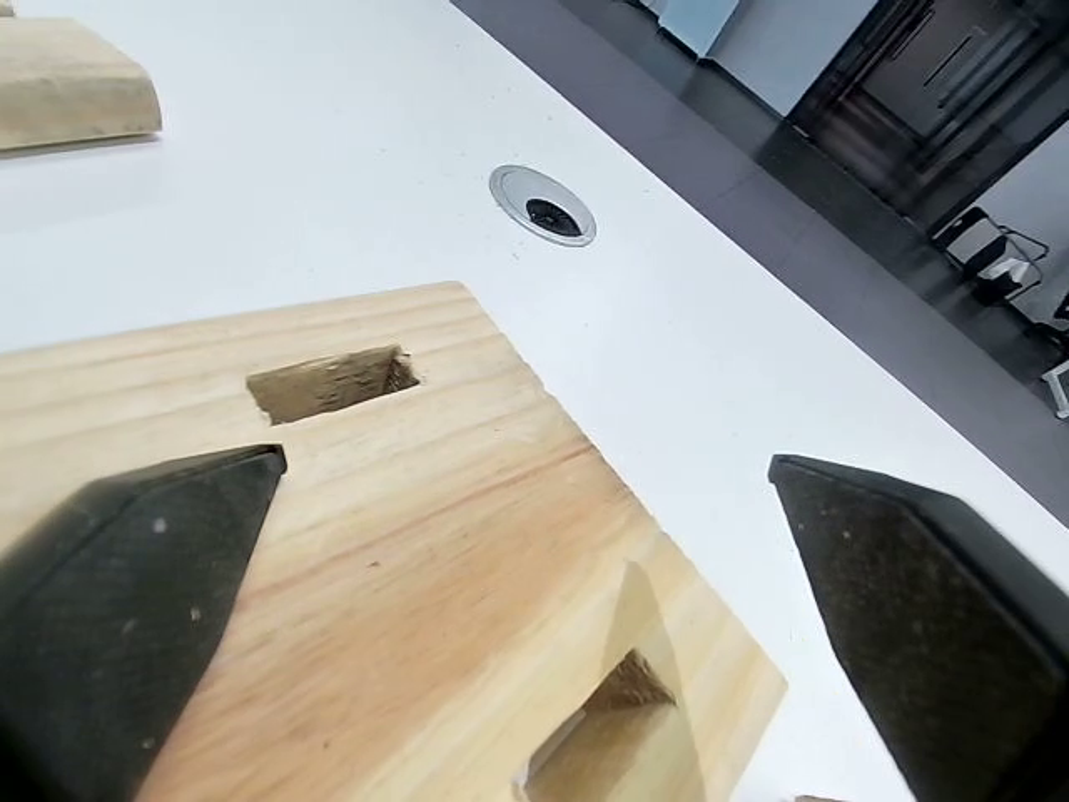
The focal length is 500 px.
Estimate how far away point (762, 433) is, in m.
0.21
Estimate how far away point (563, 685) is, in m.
0.09
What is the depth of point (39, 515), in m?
0.08
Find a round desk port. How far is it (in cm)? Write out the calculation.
Position in the image: (538, 204)
Endpoints: (492, 176), (593, 234)
Size in the image = sqrt((593 - 492)^2 + (234 - 176)^2) = 116 px
Actual size ≈ 5.4 cm
Depth = focal length * actual size / size in the image = 500 * 5.4 / 116 = 23.3 cm
